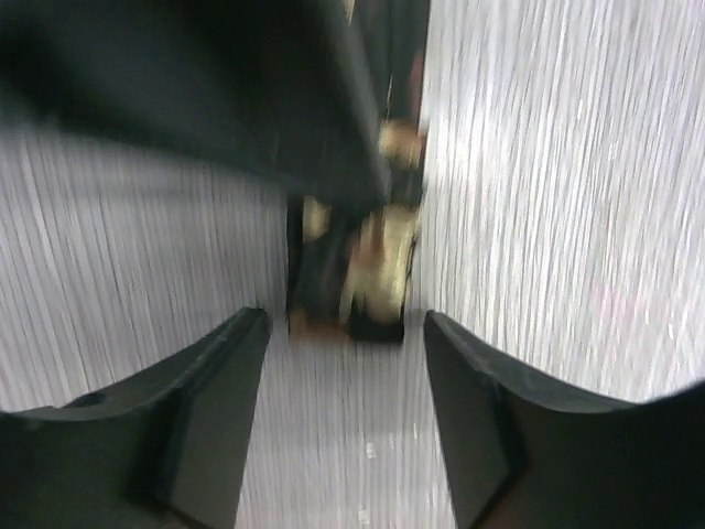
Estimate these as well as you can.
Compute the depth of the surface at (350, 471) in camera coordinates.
17.4 cm
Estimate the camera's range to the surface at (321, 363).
15.9 cm
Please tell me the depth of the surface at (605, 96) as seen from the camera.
13.6 cm
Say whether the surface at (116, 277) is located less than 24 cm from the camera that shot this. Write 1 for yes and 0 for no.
1
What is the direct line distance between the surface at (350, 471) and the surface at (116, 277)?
11.6 cm
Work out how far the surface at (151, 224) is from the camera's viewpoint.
14.0 cm
